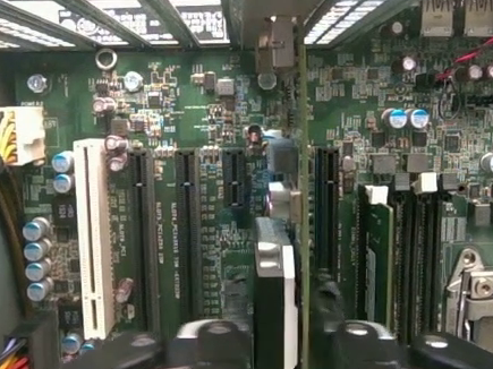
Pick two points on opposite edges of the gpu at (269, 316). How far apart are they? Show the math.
Actual span ≈ 1.3 cm
Edge pixels: (254, 316), (297, 316)
Apparent span = 297 - 254 = 43 px
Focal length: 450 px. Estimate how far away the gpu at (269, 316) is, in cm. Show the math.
Depth = focal length × actual span / apparent span = 450 × 1.3 / 43 = 13.6 cm
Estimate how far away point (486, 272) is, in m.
0.203
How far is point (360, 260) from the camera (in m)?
0.203
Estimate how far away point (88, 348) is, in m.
0.198
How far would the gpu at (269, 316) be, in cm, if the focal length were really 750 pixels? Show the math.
Depth = focal length × actual span / apparent span = 750 × 1.3 / 43 = 22.7 cm
